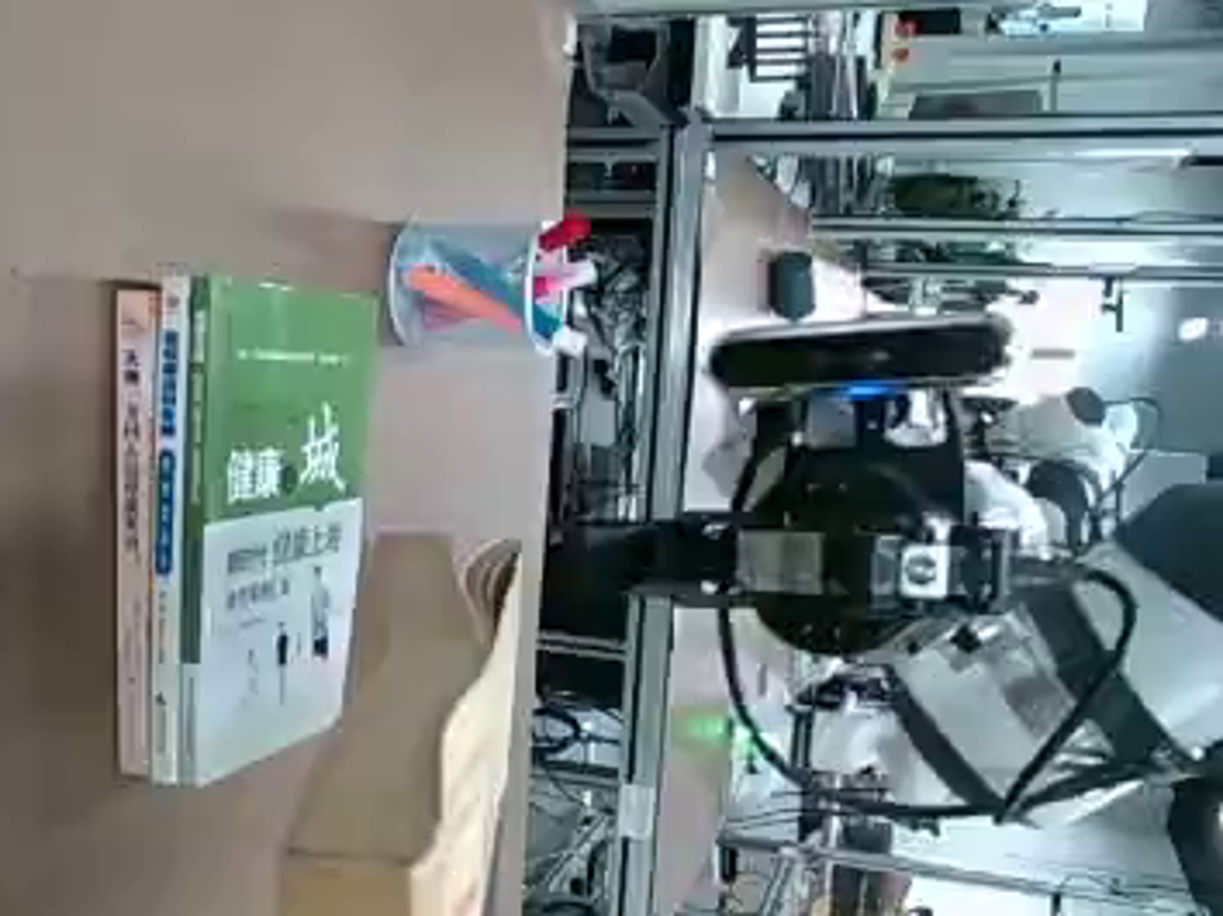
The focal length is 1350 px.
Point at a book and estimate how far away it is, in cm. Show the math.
Location: (281, 371)
Edge pixels: (260, 757), (271, 283)
Span in pixels = √((271 − 260)² + (757 − 283)²) = 474 px
True span ≈ 23.6 cm
Distance = focal length × true span ÷ span in pixels = 1350 × 23.6 ÷ 474 = 67.2 cm
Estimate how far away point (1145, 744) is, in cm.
51.5
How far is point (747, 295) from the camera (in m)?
2.215
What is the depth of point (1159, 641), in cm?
51.4
